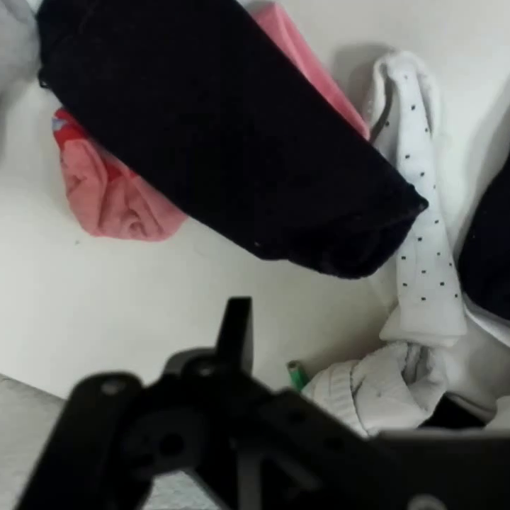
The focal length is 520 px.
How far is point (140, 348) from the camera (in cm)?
31.7
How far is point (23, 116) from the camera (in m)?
0.235
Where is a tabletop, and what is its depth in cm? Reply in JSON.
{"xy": [133, 304], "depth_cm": 29.6}
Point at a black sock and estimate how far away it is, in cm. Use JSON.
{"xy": [231, 134], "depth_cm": 20.8}
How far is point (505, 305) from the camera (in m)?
0.262
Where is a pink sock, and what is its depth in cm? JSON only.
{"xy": [122, 205], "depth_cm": 23.4}
